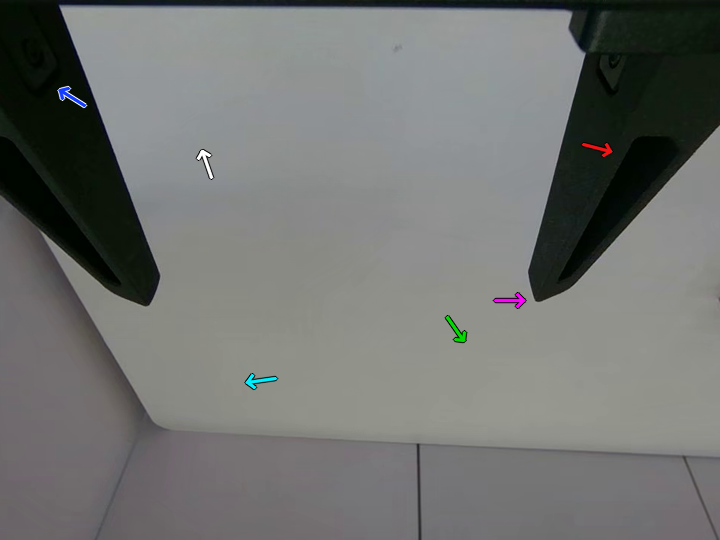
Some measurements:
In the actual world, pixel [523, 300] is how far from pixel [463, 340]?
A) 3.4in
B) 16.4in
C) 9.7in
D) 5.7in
A
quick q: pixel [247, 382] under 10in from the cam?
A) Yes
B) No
B
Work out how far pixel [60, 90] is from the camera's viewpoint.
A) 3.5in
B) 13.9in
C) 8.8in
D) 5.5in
A
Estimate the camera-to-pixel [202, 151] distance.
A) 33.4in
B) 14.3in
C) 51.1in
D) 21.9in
B
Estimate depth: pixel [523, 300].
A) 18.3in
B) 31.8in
A
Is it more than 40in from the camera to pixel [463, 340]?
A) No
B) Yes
A
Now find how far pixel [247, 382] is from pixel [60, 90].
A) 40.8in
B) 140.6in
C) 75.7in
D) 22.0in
D
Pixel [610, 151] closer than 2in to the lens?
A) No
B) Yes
A
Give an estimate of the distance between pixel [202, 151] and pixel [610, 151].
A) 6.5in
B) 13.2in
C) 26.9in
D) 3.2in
B
